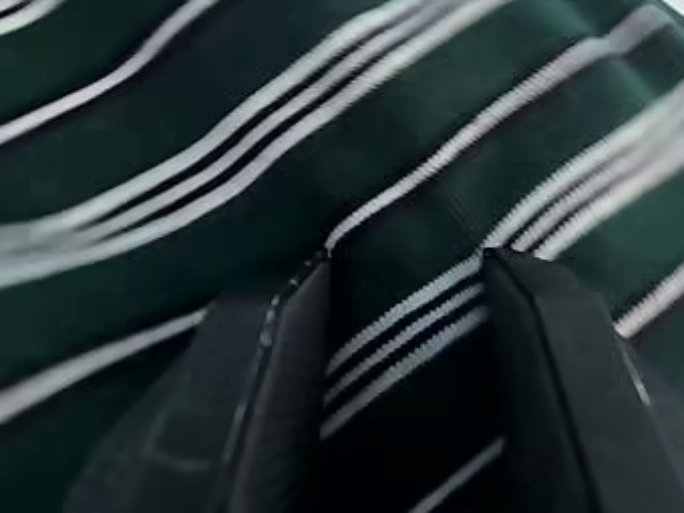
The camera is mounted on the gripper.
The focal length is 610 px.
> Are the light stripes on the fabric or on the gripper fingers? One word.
Fabric
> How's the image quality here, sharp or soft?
It's fairly soft and blurry, with dark areas around the gripper fingers.
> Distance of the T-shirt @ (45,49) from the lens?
110 millimetres
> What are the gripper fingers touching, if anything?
dark green striped fabric
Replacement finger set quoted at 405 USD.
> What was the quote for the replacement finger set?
The replacement finger set was quoted at 405 USD.
